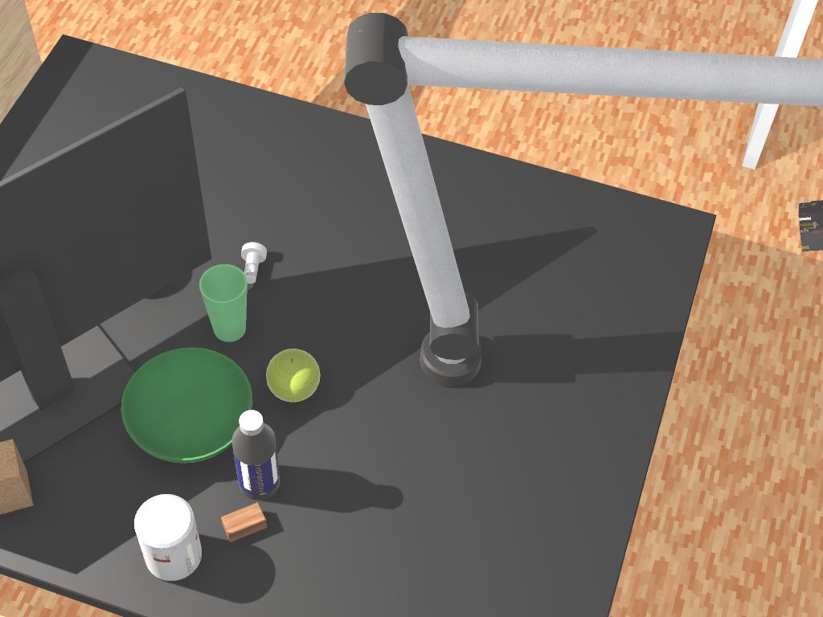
More than 4 m between the camera and the cup at pixel (221, 291)?

No.

how far the cup at pixel (221, 291) from the block at pixel (243, 522)
Use metres.

0.35

Compute the depth of the surface at (194, 558) in camera coordinates. Use metres.

1.72

Find the distance between the surface at (530, 209) and the camera. Use metres.

2.11

